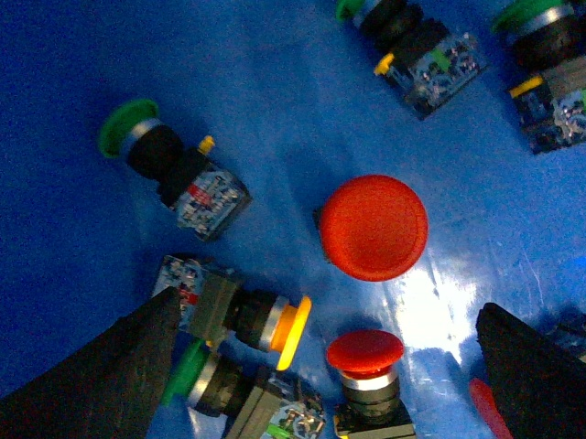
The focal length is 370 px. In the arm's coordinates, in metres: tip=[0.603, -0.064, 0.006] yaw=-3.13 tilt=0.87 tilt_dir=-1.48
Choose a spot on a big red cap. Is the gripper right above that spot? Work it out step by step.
Big red cap: pixel (374, 228)
Going straight down, the gripper lands at: (321, 325)
Error right in the picture ≈ 0.017 m
Error up in the picture ≈ 0.027 m
Picture right, in the arm's axes = (cos(yaw), sin(yaw)) = (cos(-3.13), sin(-3.13)) = (-1.000, -0.012)
Picture up, in the arm's axes = (-sin(yaw), cos(yaw)) = (0.012, -1.000)
Move = error right · picture right + error up · picture up = 0.017 · (-1.000, -0.012) + 0.027 · (0.012, -1.000) = (-0.017, -0.027) m
New position = tip + move = (0.603, -0.064) + (-0.017, -0.027) = (0.586, -0.091) m
Distance to move = √((-0.017)² + (-0.027)²) = 0.032 m
Lined up (within 0.02 m)? 0.032 ≥ 0.02, so no
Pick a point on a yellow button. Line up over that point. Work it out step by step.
Yellow button: pixel (291, 332)
Going straight down, the gripper lands at: (321, 325)
Error right in the picture ≈ -0.014 m
Error up in the picture ≈ -0.005 m
Picture right, in the arm's axes = (cos(yaw), sin(yaw)) = (cos(-3.13), sin(-3.13)) = (-1.000, -0.012)
Picture up, in the arm's axes = (-sin(yaw), cos(yaw)) = (0.012, -1.000)
Move = error right · picture right + error up · picture up = -0.014 · (-1.000, -0.012) + (-0.005) · (0.012, -1.000) = (0.014, 0.005) m
New position = tip + move = (0.603, -0.064) + (0.014, 0.005) = (0.617, -0.059) m
Distance to move = √(0.014² + 0.005²) = 0.015 m
Lined up before moving (within 0.02 m)? 0.015 < 0.02, so yes
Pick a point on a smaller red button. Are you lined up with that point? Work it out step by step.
Smaller red button: pixel (365, 351)
Going straight down, the gripper lands at: (321, 325)
Error right in the picture ≈ 0.020 m
Error up in the picture ≈ -0.013 m
Picture right, in the arm's axes = (cos(yaw), sin(yaw)) = (cos(-3.13), sin(-3.13)) = (-1.000, -0.012)
Picture up, in the arm's axes = (-sin(yaw), cos(yaw)) = (0.012, -1.000)
Move = error right · picture right + error up · picture up = 0.020 · (-1.000, -0.012) + (-0.013) · (0.012, -1.000) = (-0.020, 0.013) m
New position = tip + move = (0.603, -0.064) + (-0.020, 0.013) = (0.583, -0.051) m
Distance to move = √((-0.020)² + 0.013²) = 0.024 m
Lined up (within 0.02 m)? 0.024 ≥ 0.02, so no
